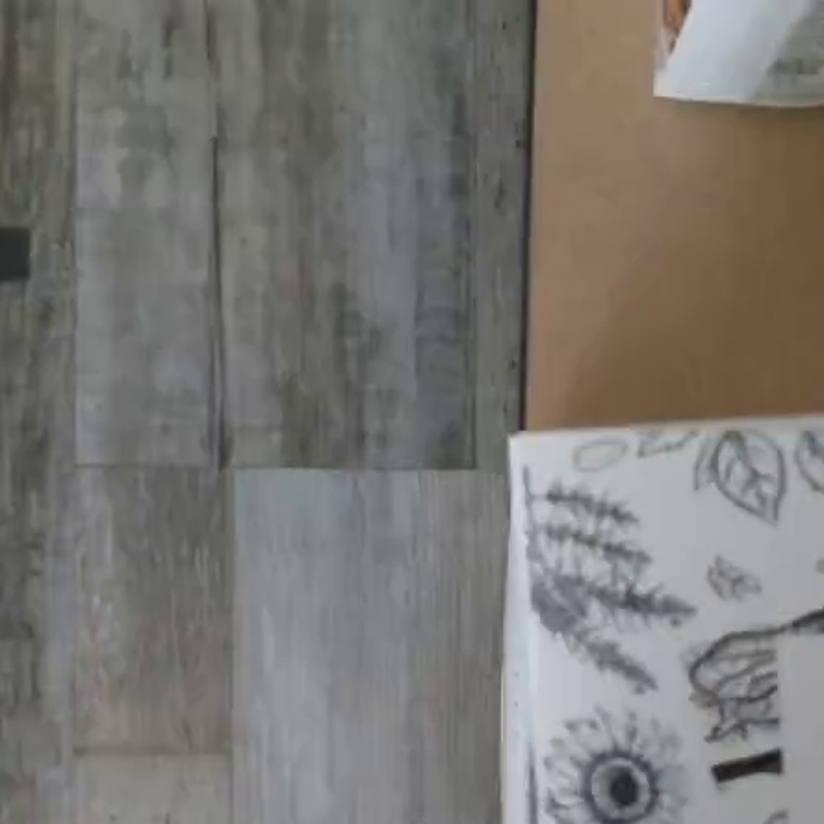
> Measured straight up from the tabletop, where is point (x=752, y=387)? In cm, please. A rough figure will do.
0 centimeters.
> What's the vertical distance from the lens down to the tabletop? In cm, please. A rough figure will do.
30 centimeters.
